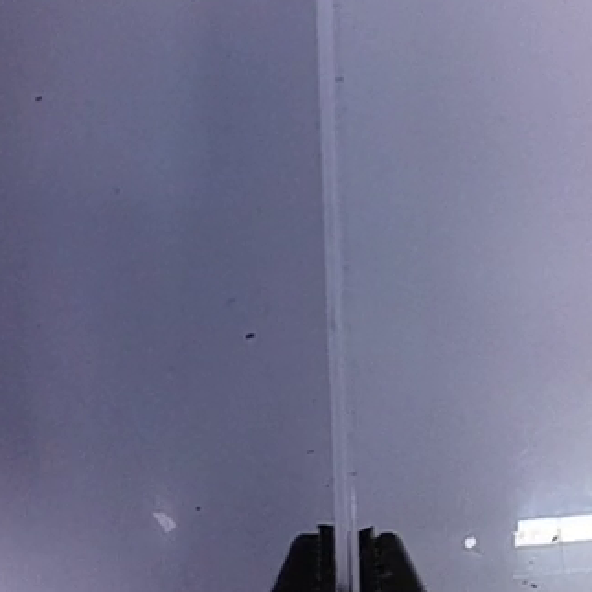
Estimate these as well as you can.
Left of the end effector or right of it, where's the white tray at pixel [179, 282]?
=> The white tray at pixel [179, 282]? left.
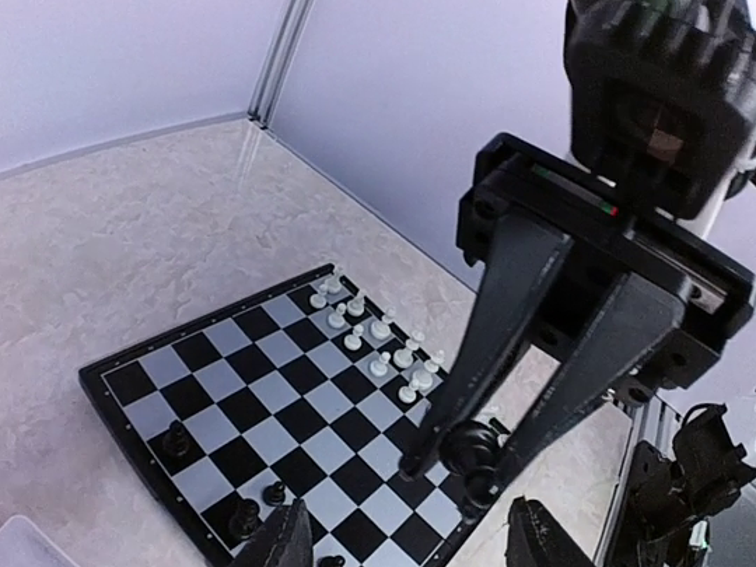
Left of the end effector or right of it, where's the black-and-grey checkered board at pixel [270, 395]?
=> The black-and-grey checkered board at pixel [270, 395]? left.
